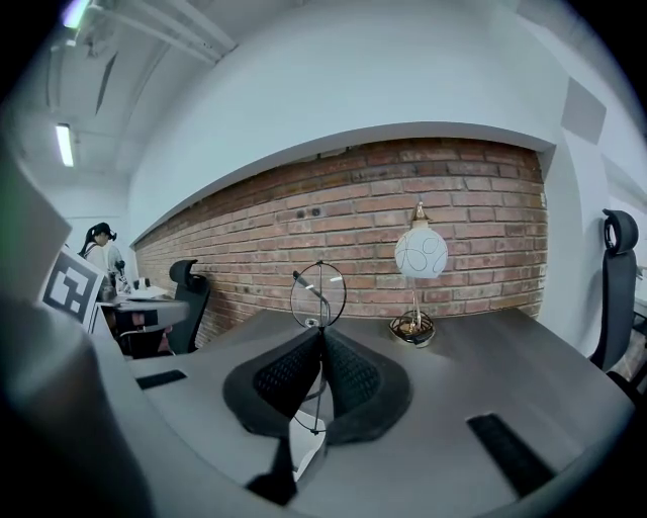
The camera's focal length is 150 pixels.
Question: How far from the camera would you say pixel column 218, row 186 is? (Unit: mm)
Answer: About 686 millimeters

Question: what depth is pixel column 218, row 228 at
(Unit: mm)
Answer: About 828 millimeters

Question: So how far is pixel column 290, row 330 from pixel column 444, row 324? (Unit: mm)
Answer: About 574 millimeters

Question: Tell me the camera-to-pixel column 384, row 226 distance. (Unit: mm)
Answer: About 534 millimeters

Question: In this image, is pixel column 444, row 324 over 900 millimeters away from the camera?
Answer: Nope

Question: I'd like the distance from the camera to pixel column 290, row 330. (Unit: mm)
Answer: About 546 millimeters

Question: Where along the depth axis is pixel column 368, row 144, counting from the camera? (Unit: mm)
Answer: About 505 millimeters

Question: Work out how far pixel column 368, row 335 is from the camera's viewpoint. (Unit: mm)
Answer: About 476 millimeters

